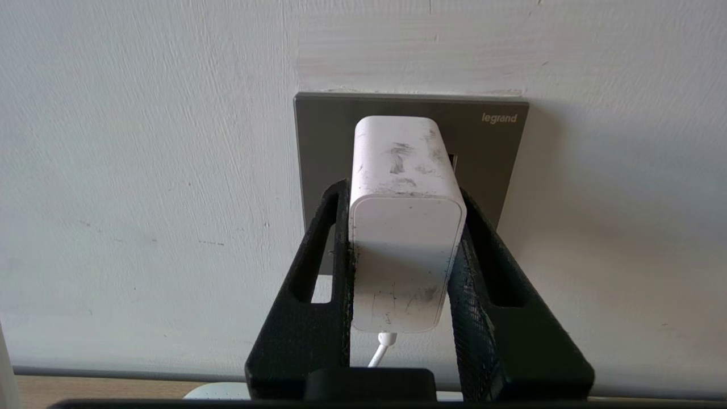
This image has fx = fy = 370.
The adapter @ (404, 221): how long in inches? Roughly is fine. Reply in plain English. Tip to tip, the adapter @ (404, 221) measures about 3 in.
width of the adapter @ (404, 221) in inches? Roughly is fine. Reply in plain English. Side to side, the width of the adapter @ (404, 221) is about 1 in.
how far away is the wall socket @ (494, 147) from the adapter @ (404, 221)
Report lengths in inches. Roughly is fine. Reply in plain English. The wall socket @ (494, 147) lies at a distance from the adapter @ (404, 221) of about 3 in.
